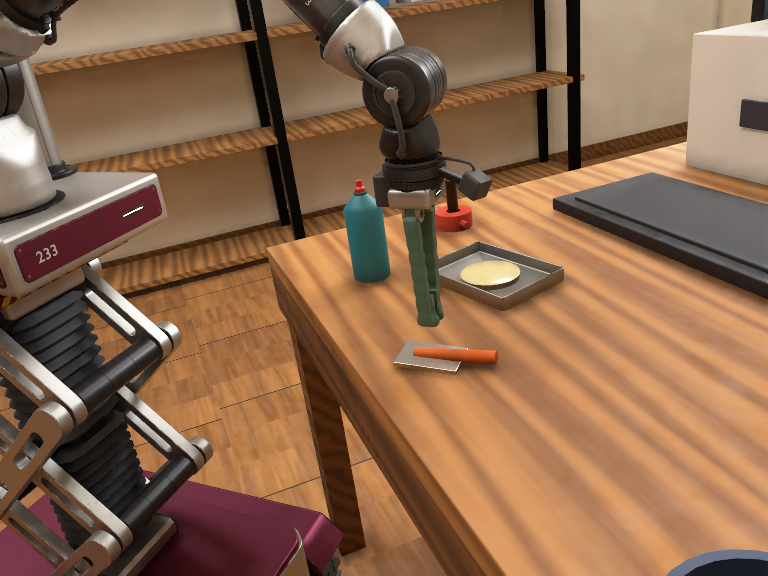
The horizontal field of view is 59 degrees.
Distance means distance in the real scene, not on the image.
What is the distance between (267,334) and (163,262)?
3.235ft

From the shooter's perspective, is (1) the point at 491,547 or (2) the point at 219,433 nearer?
(1) the point at 491,547

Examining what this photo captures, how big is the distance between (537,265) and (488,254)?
0.339 ft

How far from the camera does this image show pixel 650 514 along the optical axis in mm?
564

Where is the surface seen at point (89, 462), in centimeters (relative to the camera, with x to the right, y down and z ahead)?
(-47.9, 28.4, 109.4)

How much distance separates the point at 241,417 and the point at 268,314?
709 millimetres

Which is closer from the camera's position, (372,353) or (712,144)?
(372,353)

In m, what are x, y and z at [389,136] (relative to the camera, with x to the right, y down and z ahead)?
(0.006, -0.154, 0.684)

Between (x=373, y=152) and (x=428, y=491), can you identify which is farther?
(x=373, y=152)

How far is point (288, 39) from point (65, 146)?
1.15 meters

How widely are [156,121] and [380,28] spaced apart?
2774 mm

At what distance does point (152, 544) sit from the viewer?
4.013 feet

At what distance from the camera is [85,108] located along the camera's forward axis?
3032 mm

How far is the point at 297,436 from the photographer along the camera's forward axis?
77.22 inches

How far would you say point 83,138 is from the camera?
307.1cm

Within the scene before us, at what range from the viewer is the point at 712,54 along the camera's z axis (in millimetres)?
1268

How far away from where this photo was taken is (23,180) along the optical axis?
905mm

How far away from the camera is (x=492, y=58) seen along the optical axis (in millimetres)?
3679

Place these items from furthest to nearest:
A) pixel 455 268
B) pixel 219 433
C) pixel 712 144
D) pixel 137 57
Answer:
1. pixel 137 57
2. pixel 219 433
3. pixel 712 144
4. pixel 455 268

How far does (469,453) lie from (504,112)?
3.42 meters

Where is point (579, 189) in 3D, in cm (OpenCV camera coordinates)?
(39.3, -19.8, 135.2)

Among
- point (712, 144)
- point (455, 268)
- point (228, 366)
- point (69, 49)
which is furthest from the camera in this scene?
point (69, 49)

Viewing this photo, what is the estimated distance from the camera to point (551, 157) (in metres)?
4.03
